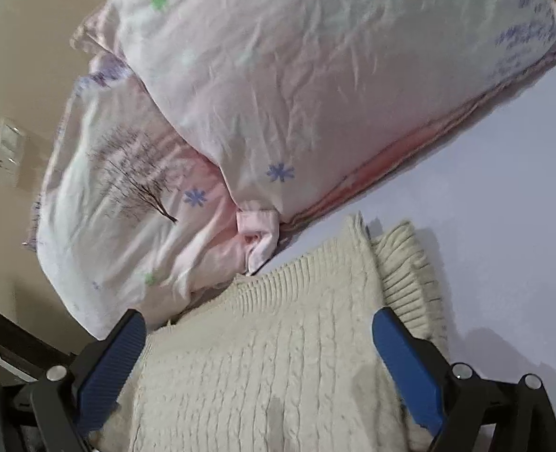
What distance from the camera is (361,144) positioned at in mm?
262

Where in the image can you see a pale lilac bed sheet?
[520, 189]

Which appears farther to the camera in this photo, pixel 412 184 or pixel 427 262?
pixel 412 184

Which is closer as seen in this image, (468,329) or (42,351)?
(468,329)

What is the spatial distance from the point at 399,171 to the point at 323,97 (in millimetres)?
116

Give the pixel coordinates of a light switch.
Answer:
(7,149)

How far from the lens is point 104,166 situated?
0.343m

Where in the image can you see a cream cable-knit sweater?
[261,379]

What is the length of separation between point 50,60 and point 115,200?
1.118ft

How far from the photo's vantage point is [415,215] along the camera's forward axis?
23.7 centimetres

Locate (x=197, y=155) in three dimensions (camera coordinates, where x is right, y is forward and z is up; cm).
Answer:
(-10.8, 37.7, 9.7)

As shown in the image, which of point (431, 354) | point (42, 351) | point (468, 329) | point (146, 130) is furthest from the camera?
point (42, 351)

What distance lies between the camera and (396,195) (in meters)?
0.269

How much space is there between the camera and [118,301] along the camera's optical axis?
443 millimetres

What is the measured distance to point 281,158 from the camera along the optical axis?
0.919 ft

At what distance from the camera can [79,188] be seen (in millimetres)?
356

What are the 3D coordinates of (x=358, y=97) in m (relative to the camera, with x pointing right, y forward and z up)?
(0.070, 0.226, 0.110)

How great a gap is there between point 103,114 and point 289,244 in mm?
308

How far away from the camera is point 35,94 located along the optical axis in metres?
0.385

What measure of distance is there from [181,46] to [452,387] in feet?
1.019
